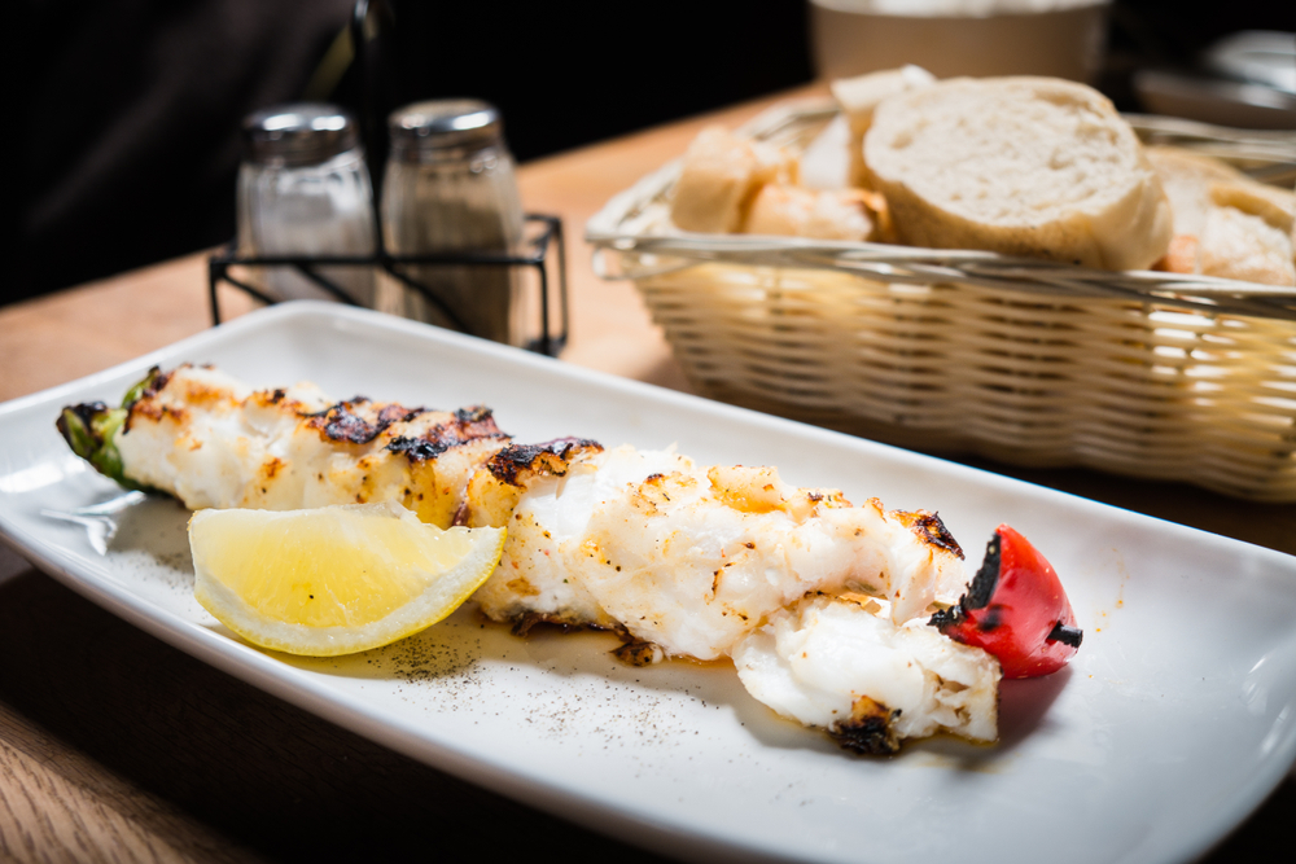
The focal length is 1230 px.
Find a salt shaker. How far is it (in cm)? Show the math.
Position in the image: (452, 216)
Opposite edges: (439, 100), (468, 330)
Size in pixels = √((468 − 439)² + (330 − 100)²) = 232 px
True size ≈ 7.3 cm
Distance = focal length × true size ÷ size in pixels = 1230 × 7.3 ÷ 232 = 38.7 cm
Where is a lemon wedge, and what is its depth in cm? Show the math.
Position in the image: (335, 574)
Opposite edges: (195, 577), (493, 569)
Size in pixels = √((493 − 195)² + (577 − 569)²) = 298 px
True size ≈ 6.2 cm
Distance = focal length × true size ÷ size in pixels = 1230 × 6.2 ÷ 298 = 25.6 cm
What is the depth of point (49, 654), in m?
0.270
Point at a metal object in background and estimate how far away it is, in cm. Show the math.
Position in the image: (399, 271)
Opposite edges: (208, 271), (565, 279)
Size in pixels = √((565 − 208)² + (279 − 271)²) = 357 px
True size ≈ 11.4 cm
Distance = focal length × true size ÷ size in pixels = 1230 × 11.4 ÷ 357 = 39.3 cm
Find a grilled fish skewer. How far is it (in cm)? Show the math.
Position in the image: (603, 542)
Opposite edges: (65, 412), (992, 658)
Size in pixels = √((992 − 65)² + (658 − 412)²) = 959 px
True size ≈ 20.0 cm
Distance = focal length × true size ÷ size in pixels = 1230 × 20.0 ÷ 959 = 25.7 cm
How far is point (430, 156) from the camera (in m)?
0.374
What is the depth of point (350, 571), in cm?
25.5
